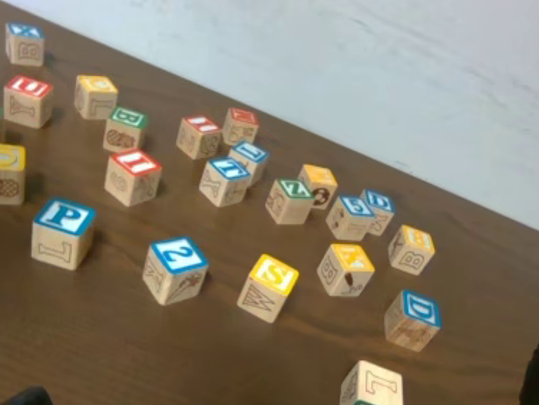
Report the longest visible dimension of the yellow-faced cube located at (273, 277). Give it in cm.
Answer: 4.1
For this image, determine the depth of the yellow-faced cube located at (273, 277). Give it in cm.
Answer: 31.9
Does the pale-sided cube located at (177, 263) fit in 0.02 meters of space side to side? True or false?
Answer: false
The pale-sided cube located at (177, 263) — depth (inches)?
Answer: 11.7
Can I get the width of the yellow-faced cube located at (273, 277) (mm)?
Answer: 29
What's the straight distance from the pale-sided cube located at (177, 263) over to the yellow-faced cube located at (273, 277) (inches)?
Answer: 2.6
